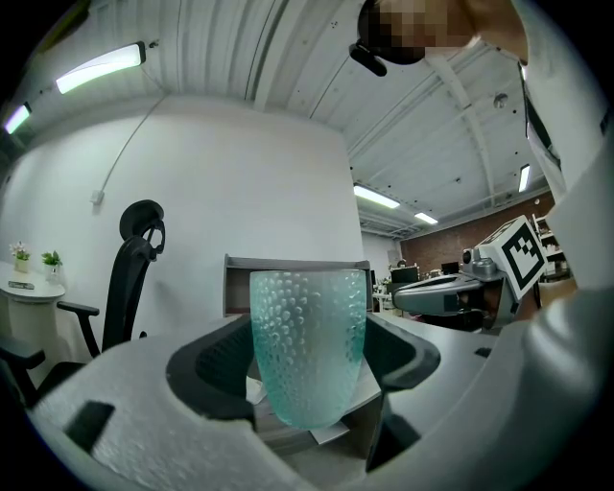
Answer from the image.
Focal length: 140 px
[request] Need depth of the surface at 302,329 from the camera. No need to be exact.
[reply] Approximately 8 centimeters
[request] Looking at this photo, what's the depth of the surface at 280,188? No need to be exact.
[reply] Approximately 95 centimeters
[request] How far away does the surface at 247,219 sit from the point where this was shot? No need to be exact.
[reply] Approximately 81 centimeters
